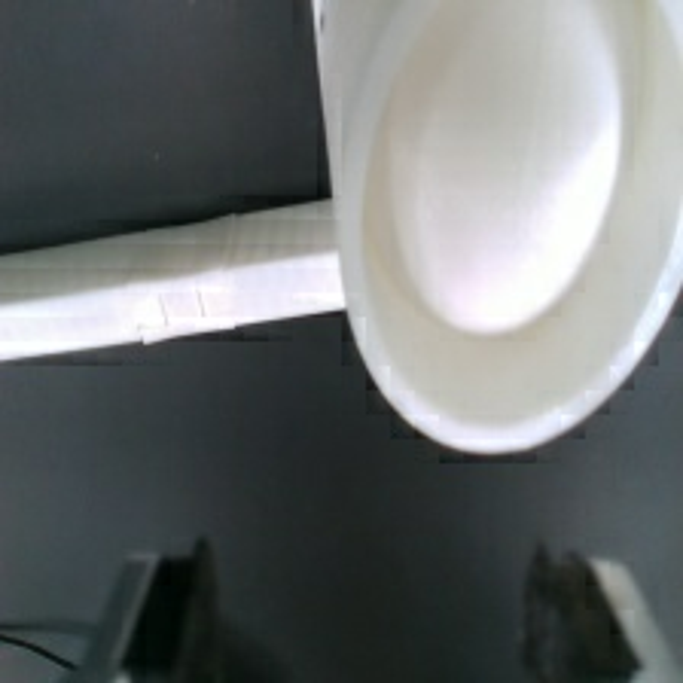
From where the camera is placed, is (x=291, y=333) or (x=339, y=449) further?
(x=339, y=449)

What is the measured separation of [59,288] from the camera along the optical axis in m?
0.260

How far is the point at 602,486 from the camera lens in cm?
33.6

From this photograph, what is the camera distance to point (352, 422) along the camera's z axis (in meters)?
0.324

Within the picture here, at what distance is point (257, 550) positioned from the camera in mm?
379

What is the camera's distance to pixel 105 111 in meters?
0.250

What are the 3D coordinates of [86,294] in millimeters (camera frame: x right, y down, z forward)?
(-137, -12, 255)

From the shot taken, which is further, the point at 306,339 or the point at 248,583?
the point at 248,583

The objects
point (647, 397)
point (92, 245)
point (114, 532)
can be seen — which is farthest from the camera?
point (114, 532)

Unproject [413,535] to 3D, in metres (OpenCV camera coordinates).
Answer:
(0.050, 0.085, 0.364)

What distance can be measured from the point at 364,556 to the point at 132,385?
18.3 cm

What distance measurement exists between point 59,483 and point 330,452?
0.202 m

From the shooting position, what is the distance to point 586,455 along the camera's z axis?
1.069ft

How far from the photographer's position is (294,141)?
25.2 centimetres

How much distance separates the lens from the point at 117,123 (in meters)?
0.253

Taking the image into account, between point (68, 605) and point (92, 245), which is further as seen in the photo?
point (68, 605)

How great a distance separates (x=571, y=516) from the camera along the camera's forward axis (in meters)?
0.348

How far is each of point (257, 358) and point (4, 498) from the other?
8.59 inches

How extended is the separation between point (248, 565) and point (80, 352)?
0.506ft

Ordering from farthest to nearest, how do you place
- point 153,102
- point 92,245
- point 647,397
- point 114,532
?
point 114,532, point 647,397, point 92,245, point 153,102

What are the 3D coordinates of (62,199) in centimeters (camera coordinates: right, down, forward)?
(-15.9, -4.3, 27.0)

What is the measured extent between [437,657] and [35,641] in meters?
0.359

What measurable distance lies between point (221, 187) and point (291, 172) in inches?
1.55
